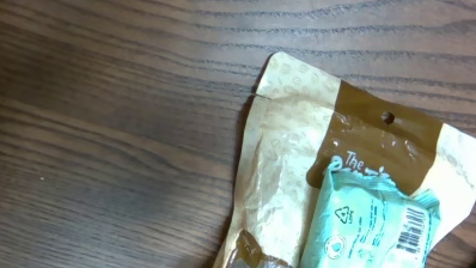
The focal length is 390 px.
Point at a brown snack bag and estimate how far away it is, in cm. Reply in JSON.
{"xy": [322, 125], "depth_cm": 21.5}
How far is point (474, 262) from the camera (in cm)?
26.0
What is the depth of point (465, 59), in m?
0.224
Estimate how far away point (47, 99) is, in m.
0.225
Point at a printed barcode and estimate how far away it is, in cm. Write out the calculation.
Location: (415, 218)
Edges: (407, 250), (417, 210)
Apparent size = √((417 − 407)² + (250 − 210)²) = 41 px
Physical size ≈ 2.3 cm
Distance from the camera = focal length × physical size / apparent size = 390 × 2.3 / 41 = 21.9 cm
